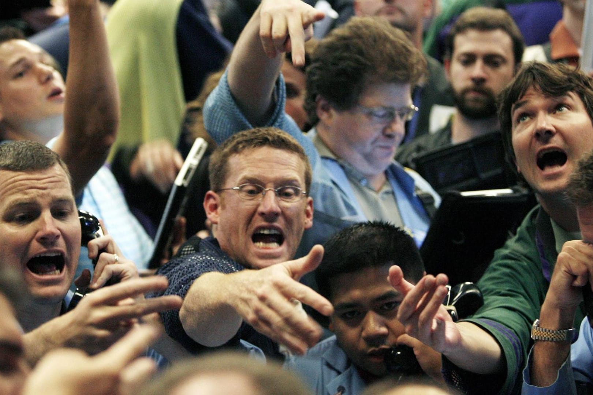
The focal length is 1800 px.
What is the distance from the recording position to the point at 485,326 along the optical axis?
546 centimetres

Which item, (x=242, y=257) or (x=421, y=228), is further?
(x=421, y=228)

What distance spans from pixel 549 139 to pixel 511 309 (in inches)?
24.4

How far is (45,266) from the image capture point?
203 inches

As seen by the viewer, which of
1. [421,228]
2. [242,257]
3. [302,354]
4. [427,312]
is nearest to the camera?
[302,354]

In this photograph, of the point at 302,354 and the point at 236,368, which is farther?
the point at 302,354

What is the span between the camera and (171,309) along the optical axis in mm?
4066

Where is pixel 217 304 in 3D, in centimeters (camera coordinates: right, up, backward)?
(-20, -27, -448)

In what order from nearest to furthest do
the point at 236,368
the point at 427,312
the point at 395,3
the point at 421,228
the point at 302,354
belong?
the point at 236,368 < the point at 302,354 < the point at 427,312 < the point at 421,228 < the point at 395,3

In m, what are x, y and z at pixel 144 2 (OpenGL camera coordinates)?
(-0.85, 1.09, -10.02)

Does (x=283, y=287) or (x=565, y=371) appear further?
(x=565, y=371)

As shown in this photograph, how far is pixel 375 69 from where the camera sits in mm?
7434

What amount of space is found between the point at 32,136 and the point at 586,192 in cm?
308

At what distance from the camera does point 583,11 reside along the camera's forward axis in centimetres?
970

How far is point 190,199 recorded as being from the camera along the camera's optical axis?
7477 mm

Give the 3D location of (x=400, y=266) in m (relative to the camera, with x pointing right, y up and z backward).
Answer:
(0.34, -0.23, -5.94)

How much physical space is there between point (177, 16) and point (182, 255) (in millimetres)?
4533

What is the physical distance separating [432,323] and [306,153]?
2246mm

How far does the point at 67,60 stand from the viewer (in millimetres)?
9391

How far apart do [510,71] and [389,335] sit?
12.5 ft

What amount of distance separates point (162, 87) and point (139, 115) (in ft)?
0.72

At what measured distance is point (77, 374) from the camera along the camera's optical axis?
2820 mm

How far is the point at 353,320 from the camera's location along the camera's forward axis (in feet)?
19.1
